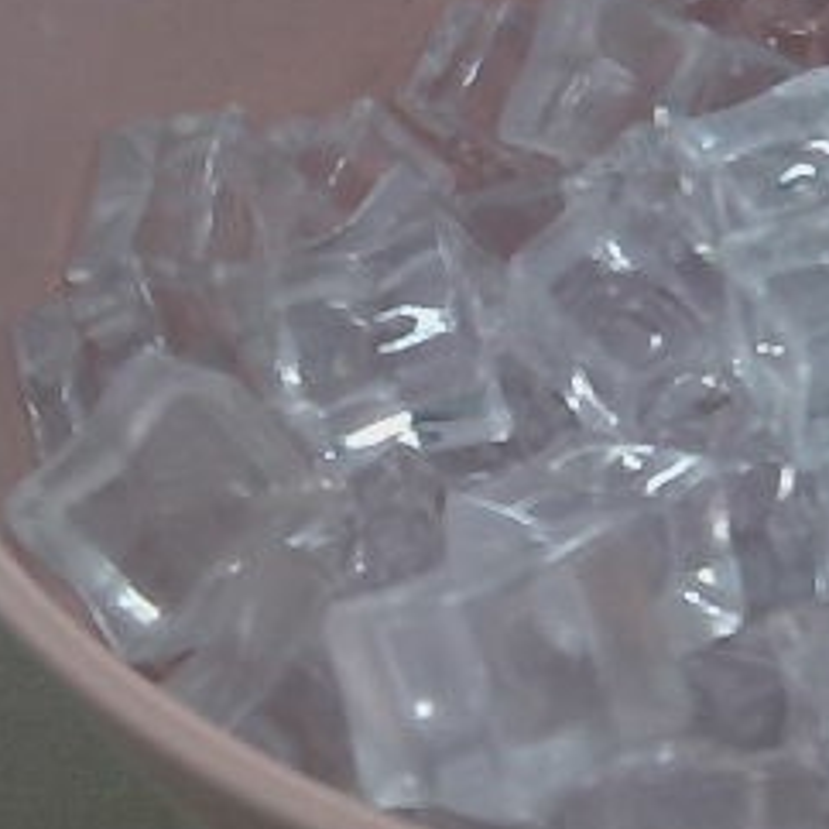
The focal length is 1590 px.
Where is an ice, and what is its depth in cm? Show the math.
Position in the image: (179, 477)
Edge pixels: (75, 595), (254, 406)
Span in the image = √((254 − 75)² + (595 − 406)²) = 260 px
Real span ≈ 2.8 cm
Distance = focal length × real span / span in the image = 1590 × 2.8 / 260 = 17.1 cm
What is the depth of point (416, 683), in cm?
14.3
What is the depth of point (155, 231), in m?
0.20
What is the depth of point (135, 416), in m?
0.16
